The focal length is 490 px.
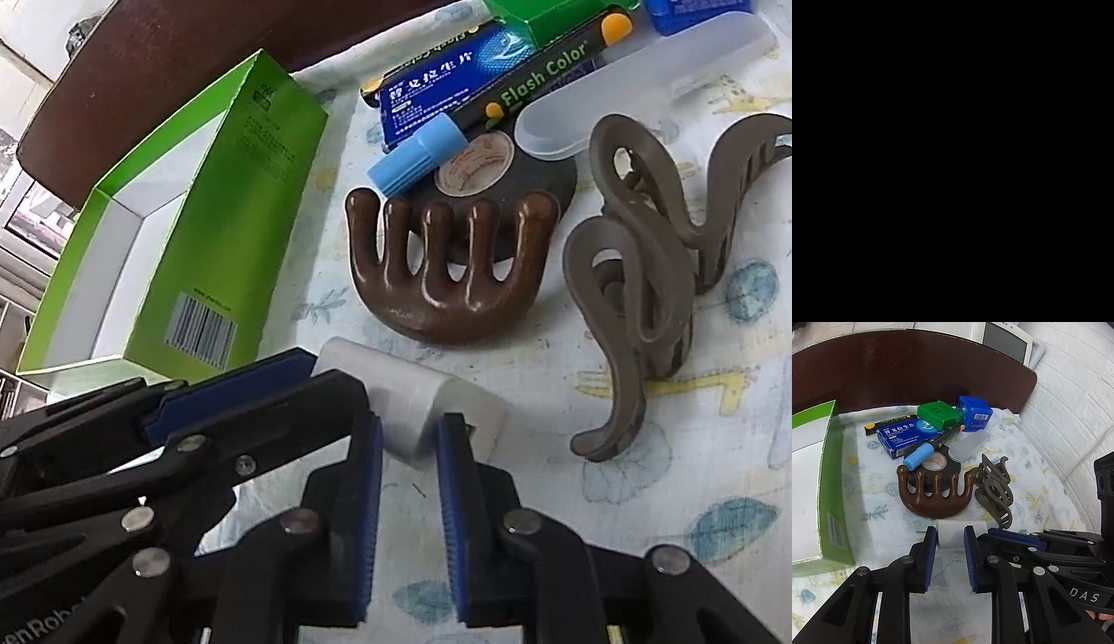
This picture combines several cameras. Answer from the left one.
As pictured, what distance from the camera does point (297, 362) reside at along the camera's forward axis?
148mm

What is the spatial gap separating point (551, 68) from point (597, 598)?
0.18 m

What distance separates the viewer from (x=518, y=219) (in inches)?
5.64

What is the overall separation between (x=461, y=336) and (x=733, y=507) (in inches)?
4.04

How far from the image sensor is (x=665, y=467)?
0.12 m

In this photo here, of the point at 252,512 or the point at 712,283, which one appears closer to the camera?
the point at 712,283

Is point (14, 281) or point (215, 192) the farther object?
point (14, 281)

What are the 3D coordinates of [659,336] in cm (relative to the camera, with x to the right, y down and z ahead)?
(6.2, 0.4, 10.3)

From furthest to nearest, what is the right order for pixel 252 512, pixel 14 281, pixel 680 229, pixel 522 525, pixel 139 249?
pixel 14 281, pixel 139 249, pixel 252 512, pixel 680 229, pixel 522 525

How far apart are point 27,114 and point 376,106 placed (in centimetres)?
125.2

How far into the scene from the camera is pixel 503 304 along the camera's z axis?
5.92 inches

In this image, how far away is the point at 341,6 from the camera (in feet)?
0.82

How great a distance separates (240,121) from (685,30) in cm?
23.3

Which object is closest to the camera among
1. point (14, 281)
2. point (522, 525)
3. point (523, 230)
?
point (522, 525)

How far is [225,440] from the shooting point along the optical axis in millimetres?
107

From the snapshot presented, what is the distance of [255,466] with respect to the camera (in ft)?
0.35

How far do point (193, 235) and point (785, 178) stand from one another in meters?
0.24

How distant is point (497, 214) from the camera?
154 mm

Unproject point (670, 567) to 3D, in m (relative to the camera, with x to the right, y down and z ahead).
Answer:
(0.044, 0.040, 0.062)

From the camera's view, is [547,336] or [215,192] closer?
[547,336]

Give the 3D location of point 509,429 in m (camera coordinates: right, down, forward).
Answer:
(0.036, 0.034, 0.148)

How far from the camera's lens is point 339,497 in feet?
0.28

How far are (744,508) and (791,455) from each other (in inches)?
0.76
